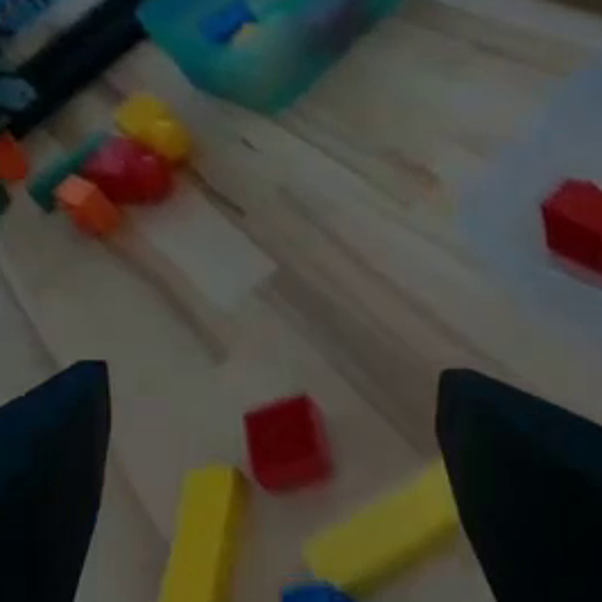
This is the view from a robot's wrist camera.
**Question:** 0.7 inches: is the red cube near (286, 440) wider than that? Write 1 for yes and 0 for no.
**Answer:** 1

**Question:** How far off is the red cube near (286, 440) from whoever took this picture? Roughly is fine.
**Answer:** ~13 inches

